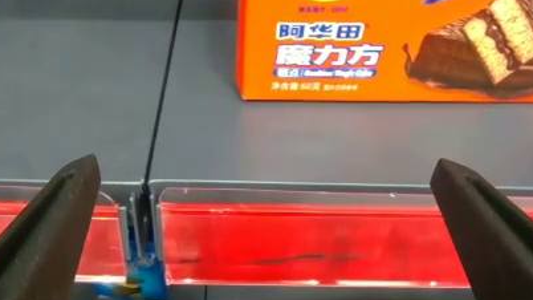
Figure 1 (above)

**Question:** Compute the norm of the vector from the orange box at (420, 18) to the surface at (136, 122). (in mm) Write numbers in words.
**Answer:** One hundred forty-six millimetres.

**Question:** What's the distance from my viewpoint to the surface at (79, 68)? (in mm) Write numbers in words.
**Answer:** Two hundred forty-seven millimetres.

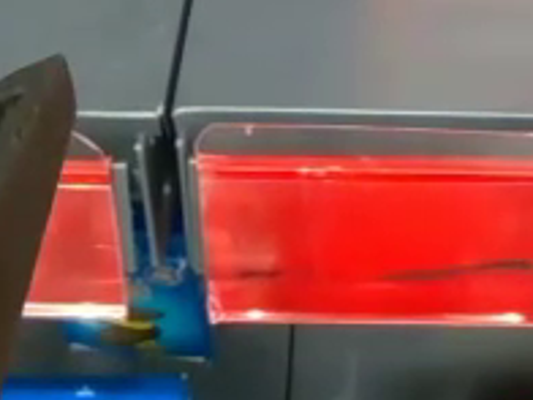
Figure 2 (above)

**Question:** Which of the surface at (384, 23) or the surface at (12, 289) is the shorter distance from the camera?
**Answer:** The surface at (12, 289).

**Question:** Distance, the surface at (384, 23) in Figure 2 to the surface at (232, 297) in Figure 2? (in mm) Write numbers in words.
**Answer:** Seventy-five millimetres.

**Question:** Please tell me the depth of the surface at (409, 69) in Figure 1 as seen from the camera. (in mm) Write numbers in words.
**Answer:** Two hundred twenty-eight millimetres.

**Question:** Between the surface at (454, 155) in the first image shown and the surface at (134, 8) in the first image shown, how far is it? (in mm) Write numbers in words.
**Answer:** Two hundred nineteen millimetres.

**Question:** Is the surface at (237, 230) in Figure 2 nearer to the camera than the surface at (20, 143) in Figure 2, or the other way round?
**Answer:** The surface at (20, 143) in Figure 2.

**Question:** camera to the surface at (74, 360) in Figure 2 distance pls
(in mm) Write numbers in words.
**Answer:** Five hundred thirty-five millimetres.

